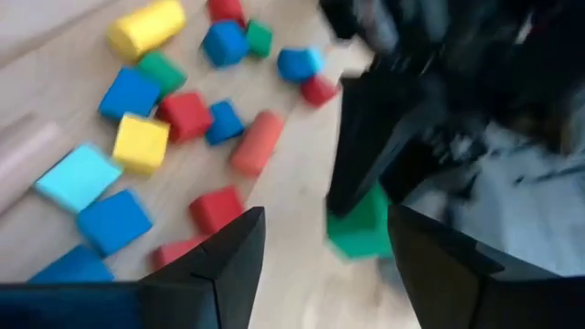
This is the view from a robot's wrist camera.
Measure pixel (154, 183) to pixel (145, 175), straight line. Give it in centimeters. 0.8 centimeters
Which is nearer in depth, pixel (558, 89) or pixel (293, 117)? pixel (558, 89)
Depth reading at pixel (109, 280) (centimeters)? 16.4 centimeters
